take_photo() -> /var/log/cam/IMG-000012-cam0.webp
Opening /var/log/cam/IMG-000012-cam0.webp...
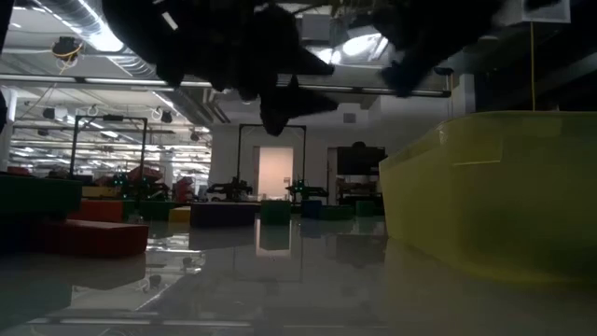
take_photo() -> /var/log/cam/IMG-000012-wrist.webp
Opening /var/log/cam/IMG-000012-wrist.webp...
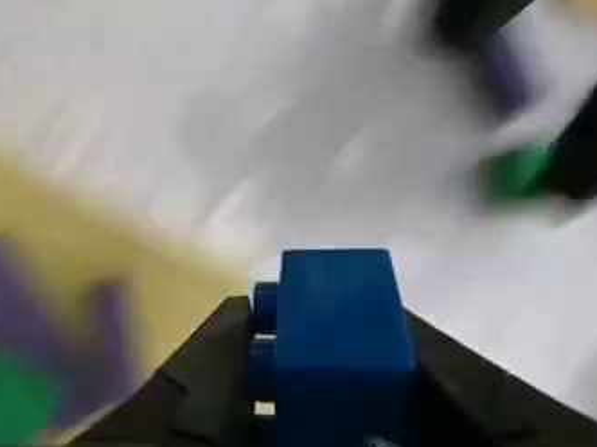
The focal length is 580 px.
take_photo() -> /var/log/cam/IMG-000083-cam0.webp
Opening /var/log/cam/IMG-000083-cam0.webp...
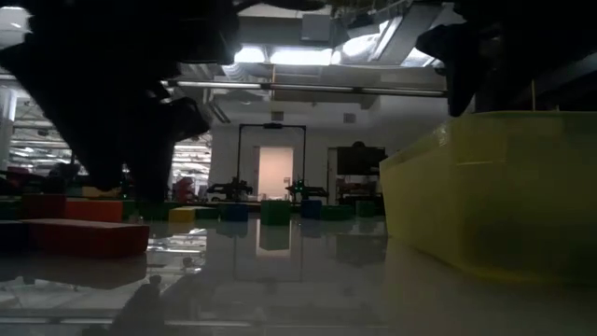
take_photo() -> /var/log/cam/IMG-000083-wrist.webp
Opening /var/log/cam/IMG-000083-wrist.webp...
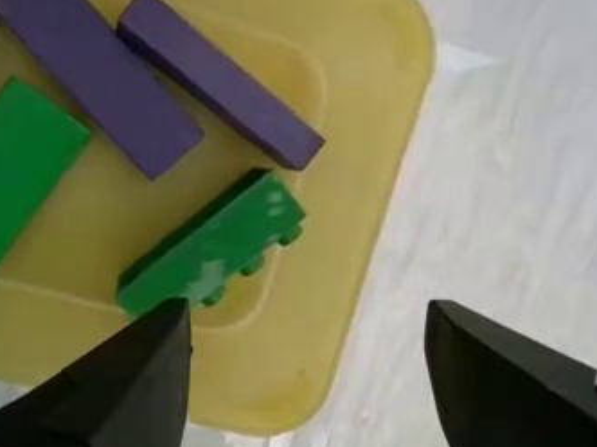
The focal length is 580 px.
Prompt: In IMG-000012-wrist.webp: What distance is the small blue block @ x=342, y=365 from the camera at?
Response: 7.9 cm

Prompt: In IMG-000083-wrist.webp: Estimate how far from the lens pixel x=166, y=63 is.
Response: 18.6 cm

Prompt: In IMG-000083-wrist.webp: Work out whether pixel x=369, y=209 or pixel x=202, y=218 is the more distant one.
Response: Pixel x=369, y=209

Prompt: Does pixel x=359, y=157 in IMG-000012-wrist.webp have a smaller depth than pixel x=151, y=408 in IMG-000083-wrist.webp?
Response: No

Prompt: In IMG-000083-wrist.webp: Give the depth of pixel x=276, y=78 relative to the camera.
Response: 22.0 cm

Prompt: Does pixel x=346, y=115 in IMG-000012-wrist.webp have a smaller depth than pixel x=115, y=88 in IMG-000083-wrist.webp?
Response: No

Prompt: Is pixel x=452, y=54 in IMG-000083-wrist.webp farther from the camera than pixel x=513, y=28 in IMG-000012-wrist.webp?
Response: No

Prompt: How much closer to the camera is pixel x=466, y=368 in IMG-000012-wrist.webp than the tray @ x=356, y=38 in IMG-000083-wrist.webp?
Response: 14.9 cm

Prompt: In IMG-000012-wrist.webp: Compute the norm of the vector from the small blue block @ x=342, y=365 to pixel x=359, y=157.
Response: 20.3 cm

